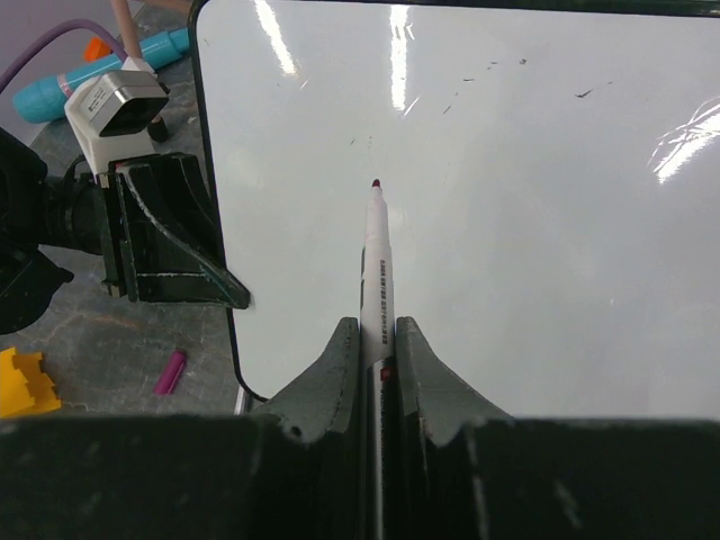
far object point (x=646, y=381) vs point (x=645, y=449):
point (x=646, y=381)
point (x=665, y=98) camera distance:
19 cm
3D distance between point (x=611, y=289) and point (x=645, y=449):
23 cm
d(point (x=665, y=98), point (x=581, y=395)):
16 cm
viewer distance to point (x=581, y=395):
27 cm
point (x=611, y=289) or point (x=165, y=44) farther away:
point (x=165, y=44)
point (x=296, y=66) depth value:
28 cm
